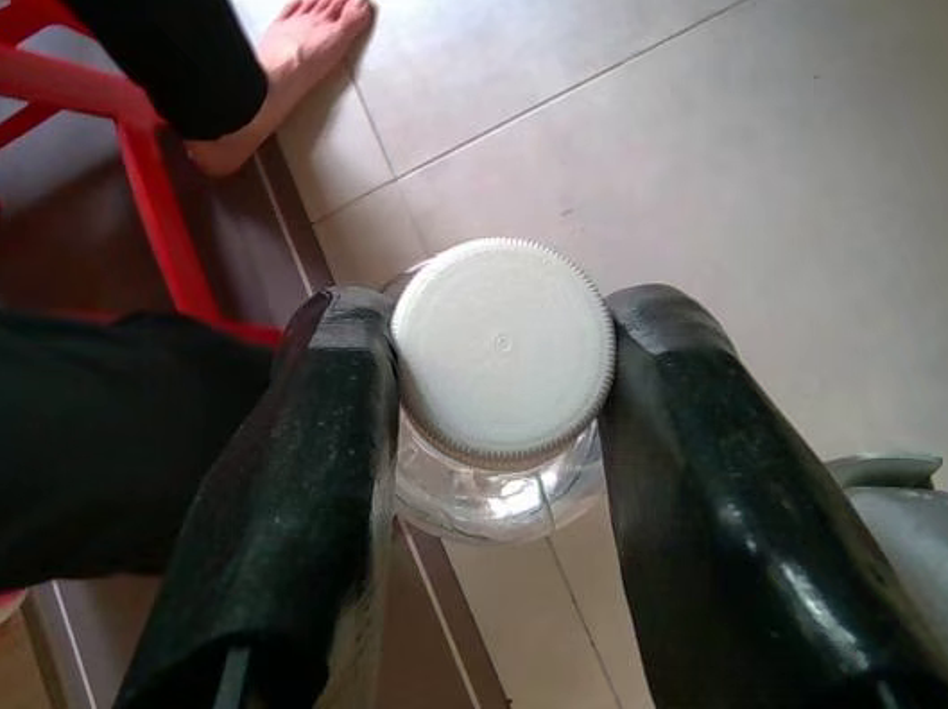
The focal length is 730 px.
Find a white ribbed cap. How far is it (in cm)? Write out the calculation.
Location: (502, 324)
Endpoints: (499, 238), (509, 463)
Size in the image = sqrt((509 - 499)^2 + (463 - 238)^2) = 225 px
Real size: about 2.7 cm
Depth = focal length * real size / size in the image = 730 * 2.7 / 225 = 8.8 cm
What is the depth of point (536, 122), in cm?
69.5
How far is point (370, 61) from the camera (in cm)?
73.7
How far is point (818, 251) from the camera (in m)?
0.618
